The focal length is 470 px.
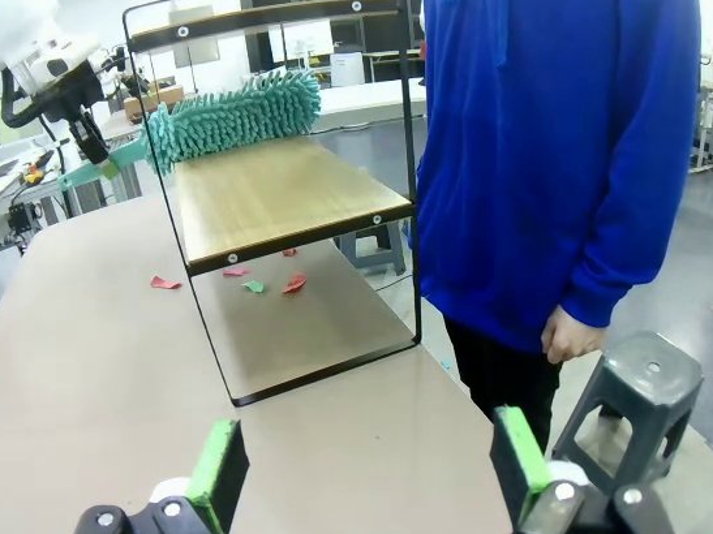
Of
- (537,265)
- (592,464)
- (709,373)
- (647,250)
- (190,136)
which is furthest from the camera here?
(709,373)

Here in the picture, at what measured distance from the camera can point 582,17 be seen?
38.0 centimetres

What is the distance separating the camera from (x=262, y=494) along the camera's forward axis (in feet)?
1.126

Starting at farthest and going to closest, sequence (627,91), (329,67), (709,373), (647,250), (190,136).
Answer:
(329,67) > (709,373) > (190,136) > (647,250) > (627,91)

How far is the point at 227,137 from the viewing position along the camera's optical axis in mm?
698

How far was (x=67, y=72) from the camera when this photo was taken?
47.4 centimetres

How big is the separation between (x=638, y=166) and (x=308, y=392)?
0.400 metres

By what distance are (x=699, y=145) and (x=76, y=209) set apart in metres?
4.567

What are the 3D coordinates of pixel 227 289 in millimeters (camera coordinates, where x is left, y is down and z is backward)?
(178, 31, -630)

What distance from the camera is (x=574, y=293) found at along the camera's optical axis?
512 mm

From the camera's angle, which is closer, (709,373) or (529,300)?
(529,300)

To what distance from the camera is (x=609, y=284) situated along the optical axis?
47.4 centimetres

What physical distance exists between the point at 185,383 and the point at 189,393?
0.064ft

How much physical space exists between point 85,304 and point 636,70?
0.777 m

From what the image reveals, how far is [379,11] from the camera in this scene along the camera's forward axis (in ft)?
1.068

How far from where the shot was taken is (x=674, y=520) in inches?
35.24

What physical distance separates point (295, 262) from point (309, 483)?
380mm

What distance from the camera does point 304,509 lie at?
32.9 cm

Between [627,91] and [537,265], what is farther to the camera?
[537,265]

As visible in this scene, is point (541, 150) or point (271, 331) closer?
point (541, 150)

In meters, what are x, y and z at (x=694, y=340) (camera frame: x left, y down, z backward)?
(-1.316, 0.269, -1.477)

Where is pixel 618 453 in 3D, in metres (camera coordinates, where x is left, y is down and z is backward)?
(-0.746, 0.520, -1.110)

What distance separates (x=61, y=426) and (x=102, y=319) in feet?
0.679
